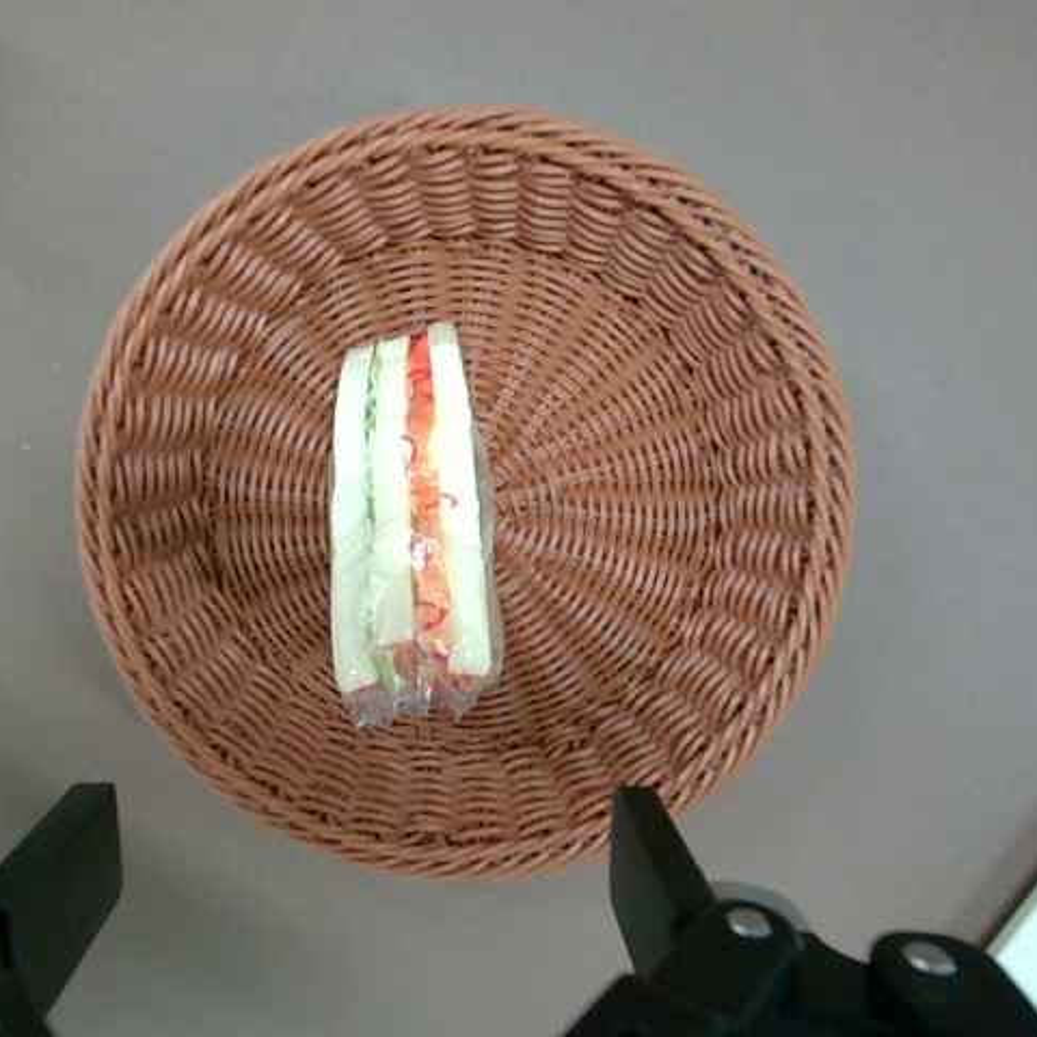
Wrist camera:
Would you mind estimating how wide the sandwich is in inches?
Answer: 2 inches.
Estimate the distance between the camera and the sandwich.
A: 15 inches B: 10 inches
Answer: B
